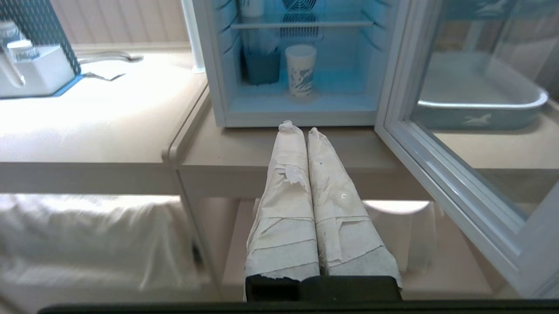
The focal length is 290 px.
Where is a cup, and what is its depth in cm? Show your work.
Position in the image: (300, 69)
Endpoints: (300, 44), (300, 96)
Size in pixels = 96 - 44 = 52 px
True size ~ 11.0 cm
Distance = focal length * true size / size in pixels = 290 * 11.0 / 52 = 61.3 cm
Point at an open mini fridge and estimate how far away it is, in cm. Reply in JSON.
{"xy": [214, 87], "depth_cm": 57.2}
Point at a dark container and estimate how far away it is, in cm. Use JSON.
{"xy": [262, 67], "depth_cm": 67.4}
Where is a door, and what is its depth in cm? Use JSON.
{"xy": [436, 143], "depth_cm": 46.4}
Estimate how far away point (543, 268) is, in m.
0.293
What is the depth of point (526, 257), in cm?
31.0
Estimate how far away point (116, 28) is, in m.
1.083
